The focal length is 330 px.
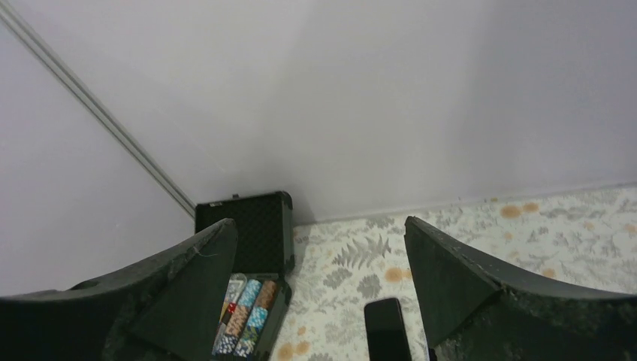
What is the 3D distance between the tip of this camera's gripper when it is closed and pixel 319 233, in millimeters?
786

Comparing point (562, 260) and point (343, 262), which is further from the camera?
point (343, 262)

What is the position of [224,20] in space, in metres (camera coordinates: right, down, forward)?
(-0.190, -0.320, 0.633)

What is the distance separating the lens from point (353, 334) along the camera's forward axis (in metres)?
0.662

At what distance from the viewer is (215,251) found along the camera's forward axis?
0.119 metres

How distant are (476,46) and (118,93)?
0.842 m

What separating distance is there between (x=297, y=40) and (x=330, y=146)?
25.1 cm

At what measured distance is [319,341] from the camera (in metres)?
0.681

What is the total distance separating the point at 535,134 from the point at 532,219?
0.179m

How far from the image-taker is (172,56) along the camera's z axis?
2.349ft

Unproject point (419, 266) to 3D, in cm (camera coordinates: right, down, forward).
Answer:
(3.9, 3.2, 12.8)

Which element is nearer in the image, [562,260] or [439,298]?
[439,298]

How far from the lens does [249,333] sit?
692 millimetres

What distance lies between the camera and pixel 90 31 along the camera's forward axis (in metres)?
0.724

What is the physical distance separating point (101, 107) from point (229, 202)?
435 mm

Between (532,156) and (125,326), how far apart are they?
76.8 cm

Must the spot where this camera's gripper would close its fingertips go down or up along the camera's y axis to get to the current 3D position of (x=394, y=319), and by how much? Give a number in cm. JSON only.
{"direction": "down", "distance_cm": 24.8}

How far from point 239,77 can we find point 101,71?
0.378 m

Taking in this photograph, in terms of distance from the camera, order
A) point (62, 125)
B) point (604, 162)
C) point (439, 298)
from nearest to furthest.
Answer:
point (439, 298) < point (604, 162) < point (62, 125)

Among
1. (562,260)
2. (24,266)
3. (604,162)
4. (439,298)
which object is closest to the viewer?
(439,298)

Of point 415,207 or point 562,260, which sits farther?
point 415,207

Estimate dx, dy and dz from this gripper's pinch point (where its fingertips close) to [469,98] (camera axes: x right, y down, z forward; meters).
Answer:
(0.283, -0.182, 0.469)

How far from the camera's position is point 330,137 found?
76.1 centimetres

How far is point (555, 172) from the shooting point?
0.675m

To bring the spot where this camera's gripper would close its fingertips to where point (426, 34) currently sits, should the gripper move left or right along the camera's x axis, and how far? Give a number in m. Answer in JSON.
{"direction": "right", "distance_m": 0.182}

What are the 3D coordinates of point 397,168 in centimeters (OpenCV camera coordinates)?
(18.1, -3.8, 77.3)

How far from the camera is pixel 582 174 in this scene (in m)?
0.663
